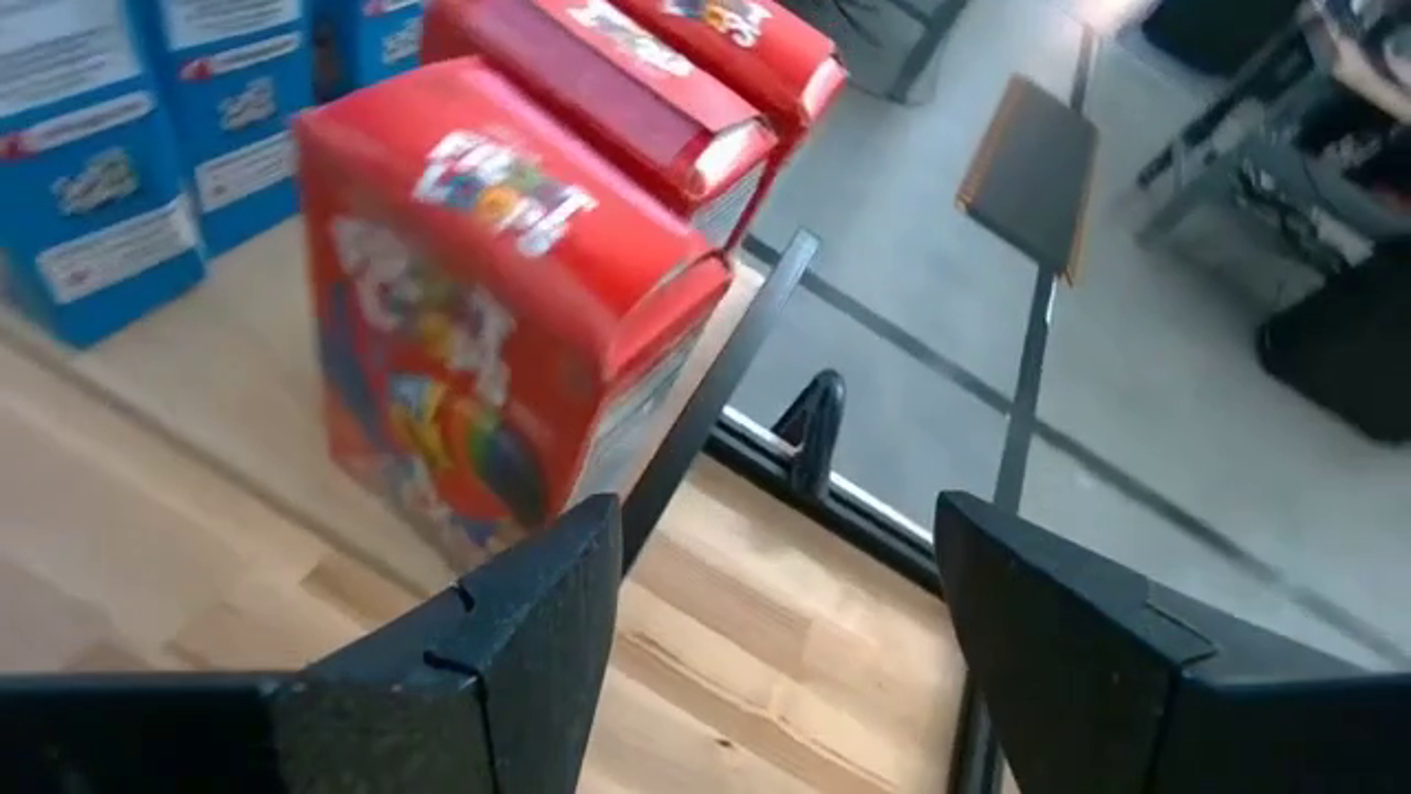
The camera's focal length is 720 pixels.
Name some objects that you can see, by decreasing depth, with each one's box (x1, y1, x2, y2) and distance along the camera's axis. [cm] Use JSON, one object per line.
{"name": "black office chair", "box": [1257, 240, 1411, 443], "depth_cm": 250.5}
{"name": "blue box", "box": [132, 0, 313, 256], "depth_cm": 19.3}
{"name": "blue box", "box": [0, 0, 205, 346], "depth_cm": 18.0}
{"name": "red cereal box", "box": [423, 0, 776, 245], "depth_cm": 15.1}
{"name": "red cereal box", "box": [295, 60, 730, 567], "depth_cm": 12.4}

